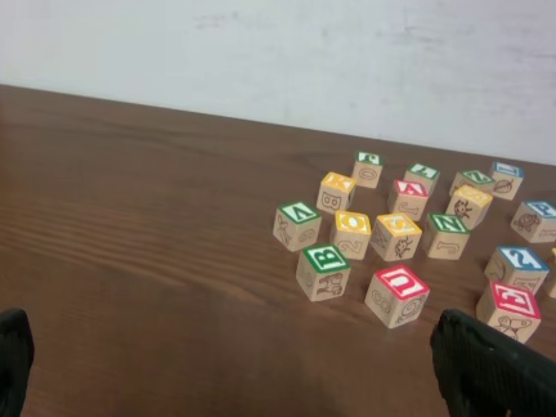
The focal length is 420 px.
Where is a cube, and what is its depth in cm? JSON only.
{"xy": [397, 296], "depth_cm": 29.5}
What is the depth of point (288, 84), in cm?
59.2
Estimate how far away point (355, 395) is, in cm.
26.1
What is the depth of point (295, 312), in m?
0.316
